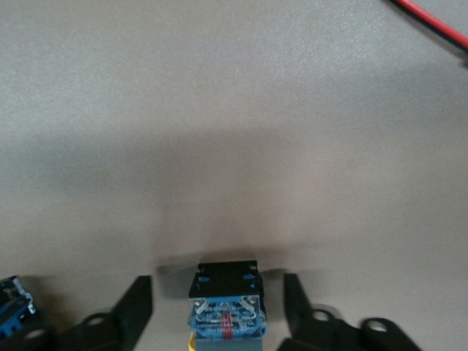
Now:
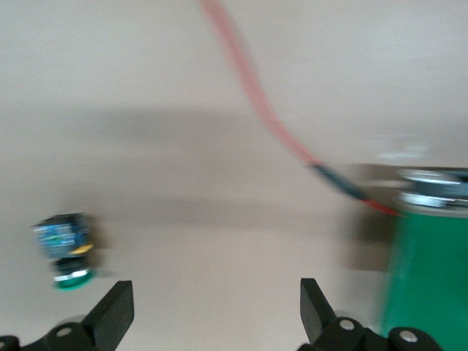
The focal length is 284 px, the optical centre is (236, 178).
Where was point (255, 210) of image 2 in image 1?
[361, 190]
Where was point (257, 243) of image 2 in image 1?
[373, 256]
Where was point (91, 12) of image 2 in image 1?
out of view
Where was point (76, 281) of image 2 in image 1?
out of view
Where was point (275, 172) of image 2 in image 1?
[393, 97]
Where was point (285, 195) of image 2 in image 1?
[420, 143]
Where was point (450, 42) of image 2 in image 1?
out of view
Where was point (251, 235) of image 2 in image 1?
[360, 243]
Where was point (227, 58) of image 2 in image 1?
out of view
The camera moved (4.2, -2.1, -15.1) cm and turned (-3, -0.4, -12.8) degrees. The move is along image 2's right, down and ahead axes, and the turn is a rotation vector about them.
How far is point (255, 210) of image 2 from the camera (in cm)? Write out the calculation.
In image 1: (361, 190)
Lens distortion: small
Without the rotation = (361, 190) rotated by (3, 0.4, 12.8) degrees = (359, 203)
Disparity in x = 359 - 255 = 104 px
Pixels from centre = 359 - 236 = 123 px
Depth = (focal length × move right - pixels from centre × move ahead) / disparity = (284 × 4.2 - 123 × (-15.1)) / 104 = (1192.8 - (-1857.3)) / 104 = 3050.1 / 104 = 29.3 cm
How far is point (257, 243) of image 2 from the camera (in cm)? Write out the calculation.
In image 1: (373, 256)
Lens distortion: small
Without the rotation = (373, 256) rotated by (3, 0.4, 12.8) degrees = (354, 269)
Disparity in x = 354 - 257 = 97 px
Pixels from centre = 354 - 236 = 118 px
Depth = (focal length × move right - pixels from centre × move ahead) / disparity = (284 × 4.2 - 118 × (-15.1)) / 97 = (1192.8 - (-1781.8)) / 97 = 2974.6 / 97 = 30.7 cm
